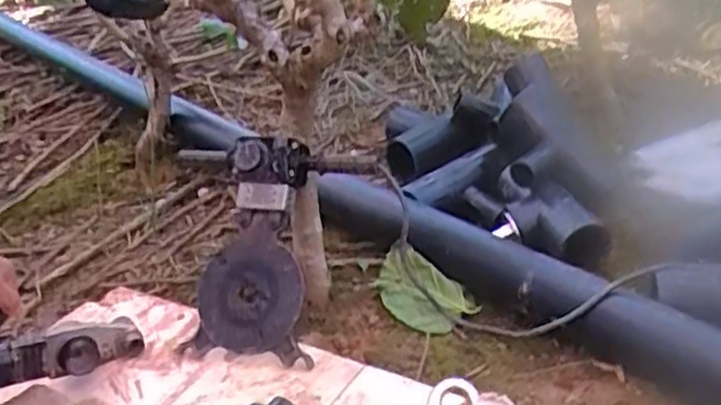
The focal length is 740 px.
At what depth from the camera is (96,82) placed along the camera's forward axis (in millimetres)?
2280

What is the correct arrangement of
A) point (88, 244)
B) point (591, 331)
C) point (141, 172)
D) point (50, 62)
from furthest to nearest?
point (50, 62) > point (141, 172) > point (88, 244) > point (591, 331)

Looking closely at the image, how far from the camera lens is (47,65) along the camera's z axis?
230.8 centimetres

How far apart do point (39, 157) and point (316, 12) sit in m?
1.254

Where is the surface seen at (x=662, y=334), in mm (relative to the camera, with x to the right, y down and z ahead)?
(381, 167, 936)

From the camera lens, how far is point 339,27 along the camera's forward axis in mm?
1034

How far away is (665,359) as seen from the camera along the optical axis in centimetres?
93.3

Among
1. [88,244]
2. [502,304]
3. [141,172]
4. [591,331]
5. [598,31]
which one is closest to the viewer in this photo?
[591,331]

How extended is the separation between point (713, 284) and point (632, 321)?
12.0 centimetres

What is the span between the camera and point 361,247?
133.9 cm

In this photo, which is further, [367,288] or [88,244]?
[88,244]

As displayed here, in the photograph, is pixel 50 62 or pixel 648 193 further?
pixel 50 62

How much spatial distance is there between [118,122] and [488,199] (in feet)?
3.942

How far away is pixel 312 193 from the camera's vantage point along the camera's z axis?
45.21 inches

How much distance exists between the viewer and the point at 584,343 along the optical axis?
3.255 ft

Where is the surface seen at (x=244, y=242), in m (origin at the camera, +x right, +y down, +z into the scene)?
(-0.176, 0.061, 1.128)

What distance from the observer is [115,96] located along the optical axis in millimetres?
2219

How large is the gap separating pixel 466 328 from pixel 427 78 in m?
1.076

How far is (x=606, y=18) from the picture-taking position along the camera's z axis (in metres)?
2.178

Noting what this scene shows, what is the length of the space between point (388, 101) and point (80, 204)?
2.650ft

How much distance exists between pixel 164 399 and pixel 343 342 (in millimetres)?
265

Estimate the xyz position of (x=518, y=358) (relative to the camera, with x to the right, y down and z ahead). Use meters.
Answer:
(0.219, 0.217, 1.032)

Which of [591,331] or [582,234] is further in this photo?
[582,234]
